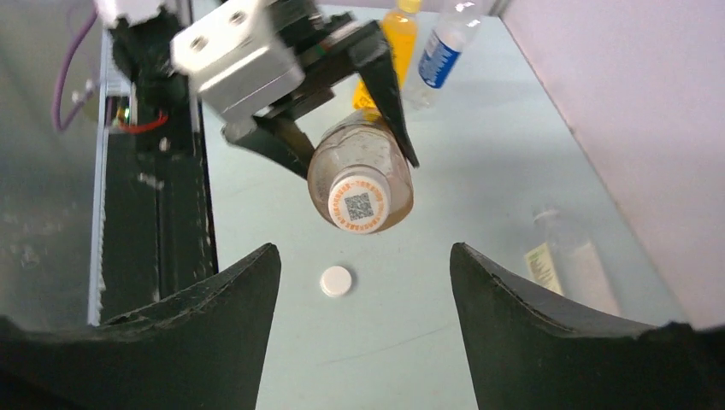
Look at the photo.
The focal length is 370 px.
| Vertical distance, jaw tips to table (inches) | 13.0 |
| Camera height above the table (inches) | 18.3 |
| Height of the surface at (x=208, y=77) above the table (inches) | 13.8 |
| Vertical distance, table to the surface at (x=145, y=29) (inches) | 5.6 |
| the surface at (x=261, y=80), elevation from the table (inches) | 13.8 |
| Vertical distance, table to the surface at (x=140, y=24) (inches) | 5.9 |
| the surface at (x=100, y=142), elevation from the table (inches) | 0.0 |
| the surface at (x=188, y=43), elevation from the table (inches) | 13.8 |
